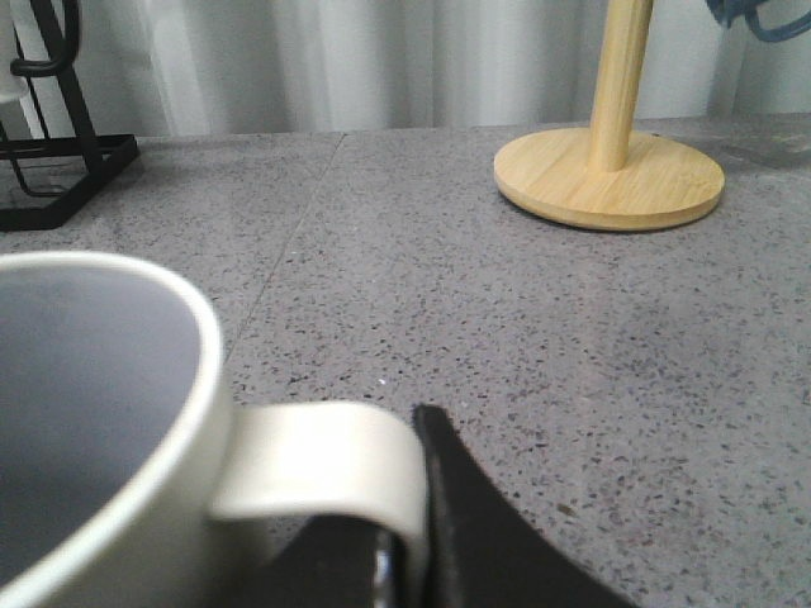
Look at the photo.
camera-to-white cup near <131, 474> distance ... 11.1cm
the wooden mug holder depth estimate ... 33.9cm
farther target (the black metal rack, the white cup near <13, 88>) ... the black metal rack
